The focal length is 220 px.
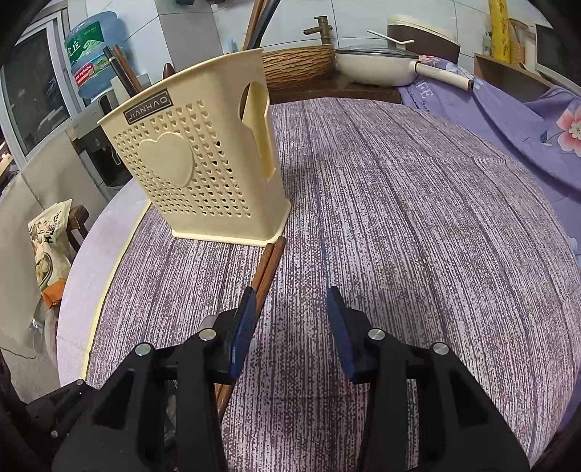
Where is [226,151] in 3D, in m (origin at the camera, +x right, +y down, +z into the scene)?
(-0.040, -0.051, 0.129)

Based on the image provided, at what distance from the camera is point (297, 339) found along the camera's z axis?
0.14 metres

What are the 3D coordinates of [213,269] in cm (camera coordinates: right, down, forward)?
(-6.9, 3.2, 19.2)

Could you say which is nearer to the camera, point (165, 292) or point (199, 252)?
point (165, 292)

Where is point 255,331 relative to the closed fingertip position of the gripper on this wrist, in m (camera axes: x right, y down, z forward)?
(-0.026, 0.033, 0.019)

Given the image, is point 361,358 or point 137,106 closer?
point 361,358

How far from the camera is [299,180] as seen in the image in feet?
0.84

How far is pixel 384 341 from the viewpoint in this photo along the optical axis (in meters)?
0.07

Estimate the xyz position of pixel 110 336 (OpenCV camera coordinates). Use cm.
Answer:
(-18.3, 10.5, 15.4)

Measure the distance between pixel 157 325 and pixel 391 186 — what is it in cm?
27.2

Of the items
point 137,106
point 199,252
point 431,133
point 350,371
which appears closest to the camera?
point 350,371

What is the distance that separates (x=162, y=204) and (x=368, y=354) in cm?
21.4

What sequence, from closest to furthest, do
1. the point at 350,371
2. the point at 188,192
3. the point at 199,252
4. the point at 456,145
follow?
the point at 350,371 → the point at 188,192 → the point at 199,252 → the point at 456,145

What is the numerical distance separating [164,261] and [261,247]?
4.31 inches

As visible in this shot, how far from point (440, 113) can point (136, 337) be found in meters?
0.78

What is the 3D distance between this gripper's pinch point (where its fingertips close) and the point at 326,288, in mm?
42

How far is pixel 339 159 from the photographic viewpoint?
0.905 ft

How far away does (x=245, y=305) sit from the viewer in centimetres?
10.0

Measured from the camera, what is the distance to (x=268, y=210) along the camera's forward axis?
18.1 cm

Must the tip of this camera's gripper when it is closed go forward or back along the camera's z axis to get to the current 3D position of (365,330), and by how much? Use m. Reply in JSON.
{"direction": "back", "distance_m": 0.048}

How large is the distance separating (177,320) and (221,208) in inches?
4.06

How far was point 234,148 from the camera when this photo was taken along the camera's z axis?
0.418 ft

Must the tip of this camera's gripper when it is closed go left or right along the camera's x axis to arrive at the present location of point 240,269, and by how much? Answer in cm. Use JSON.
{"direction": "left", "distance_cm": 4.4}

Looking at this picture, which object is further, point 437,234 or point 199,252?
point 199,252

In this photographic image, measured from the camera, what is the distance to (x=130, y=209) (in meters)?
0.30

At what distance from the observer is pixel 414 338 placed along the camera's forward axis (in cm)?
12.1

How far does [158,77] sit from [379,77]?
33.74 inches
